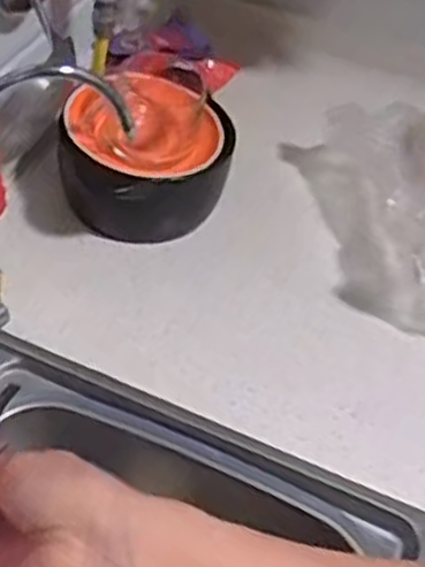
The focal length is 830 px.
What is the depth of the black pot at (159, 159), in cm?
84.6
